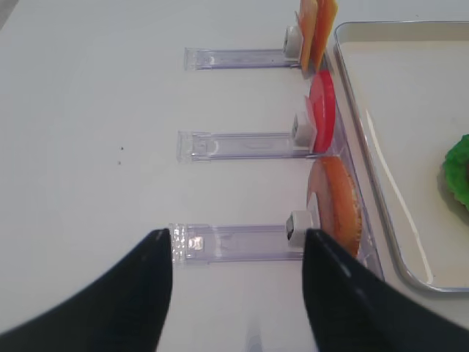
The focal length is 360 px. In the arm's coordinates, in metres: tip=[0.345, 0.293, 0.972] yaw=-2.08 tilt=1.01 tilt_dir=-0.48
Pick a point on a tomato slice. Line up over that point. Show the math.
Tomato slice: pixel (321, 93)
Going straight down, the gripper lands at: (245, 348)
Gap right in the picture: about 0.077 m
Gap up in the picture: about 0.203 m
Picture right, in the arm's axes = (cos(yaw), sin(yaw)) = (cos(-2.08), sin(-2.08)) = (-0.487, -0.873)
Picture up, in the arm's axes = (-sin(yaw), cos(yaw)) = (0.873, -0.487)
Move = gap right * picture right + gap up * picture up = 0.077 * (-0.487, -0.873) + 0.203 * (0.873, -0.487) = (0.140, -0.166) m
New position = tip + move = (0.345, 0.293) + (0.140, -0.166) = (0.485, 0.127) m
Distance to move = sqrt(0.140^2 + (-0.166)^2) = 0.217 m
Lined up already (within 0.02 m)? 0.217 >= 0.02, so no
